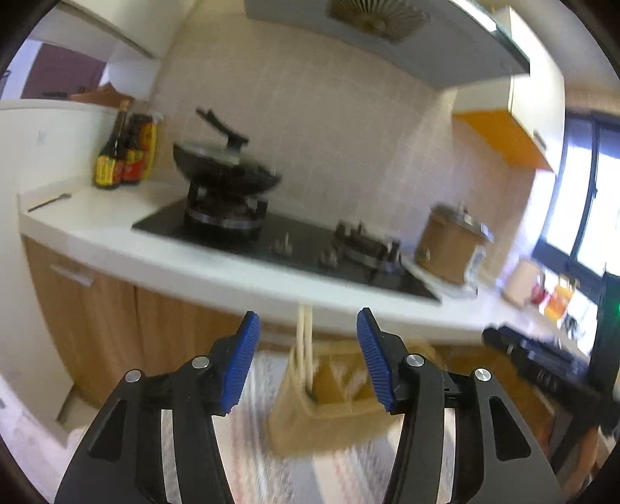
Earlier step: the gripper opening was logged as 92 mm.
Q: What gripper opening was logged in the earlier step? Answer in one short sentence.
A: The logged gripper opening was 92 mm.
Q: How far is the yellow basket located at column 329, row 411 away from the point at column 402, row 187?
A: ~0.958 metres
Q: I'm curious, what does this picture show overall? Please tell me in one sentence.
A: A gripper with blue-padded fingers is in front of a tan container holding pale sticks, with a kitchen counter, a black stove and some bottles behind it.
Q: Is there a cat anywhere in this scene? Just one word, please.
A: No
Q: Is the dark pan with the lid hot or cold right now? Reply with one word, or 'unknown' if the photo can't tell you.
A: Unknown
